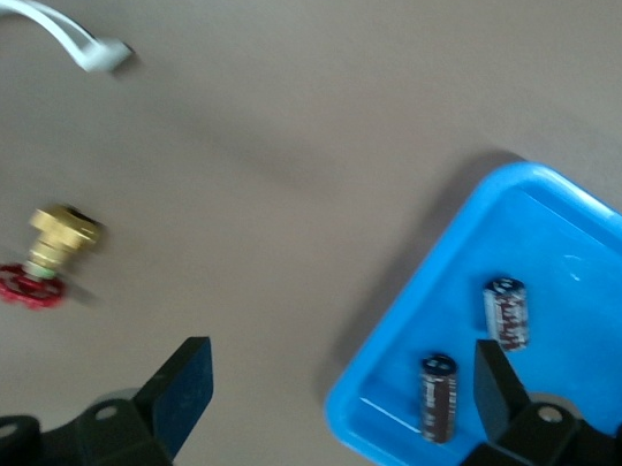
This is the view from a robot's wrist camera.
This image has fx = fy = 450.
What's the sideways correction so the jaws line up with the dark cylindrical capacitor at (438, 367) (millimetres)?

61 mm right.

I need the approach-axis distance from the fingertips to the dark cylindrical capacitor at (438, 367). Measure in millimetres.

170 mm along the approach axis.

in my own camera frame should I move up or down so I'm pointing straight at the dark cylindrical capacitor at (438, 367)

Nudge it down.

